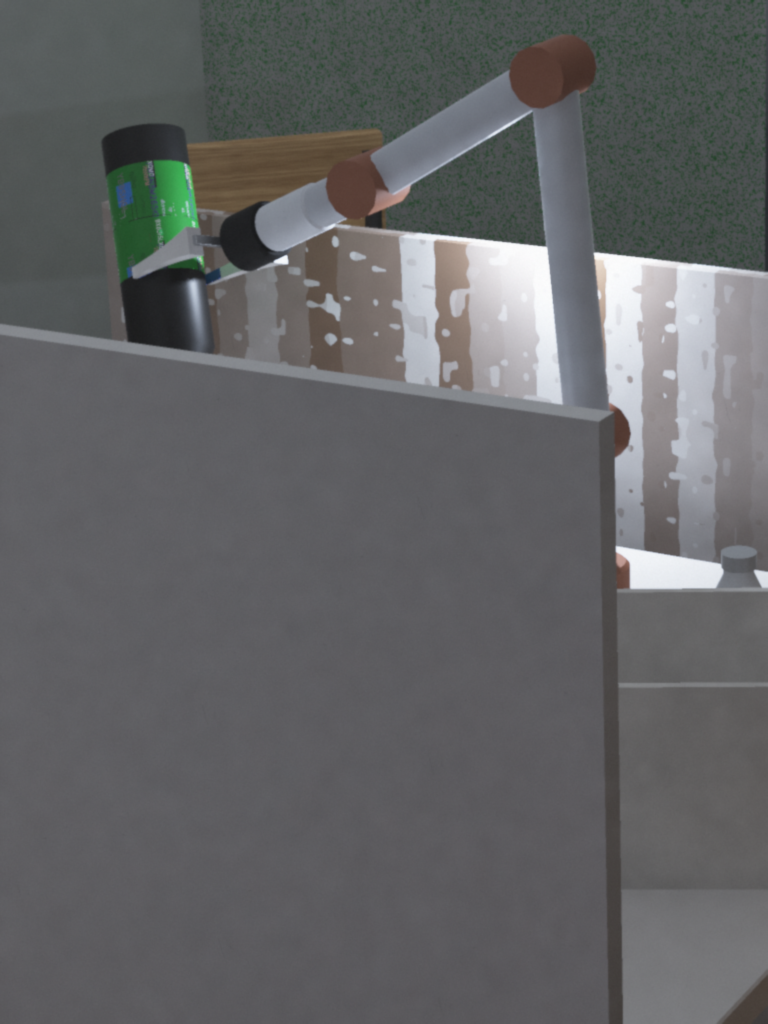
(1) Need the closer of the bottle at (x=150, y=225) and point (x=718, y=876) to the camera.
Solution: point (x=718, y=876)
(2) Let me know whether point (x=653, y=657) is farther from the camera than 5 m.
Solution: no
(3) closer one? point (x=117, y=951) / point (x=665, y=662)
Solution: point (x=117, y=951)
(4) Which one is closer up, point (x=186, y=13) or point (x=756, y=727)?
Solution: point (x=756, y=727)
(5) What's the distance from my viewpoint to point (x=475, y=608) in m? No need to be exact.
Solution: 1.8 m
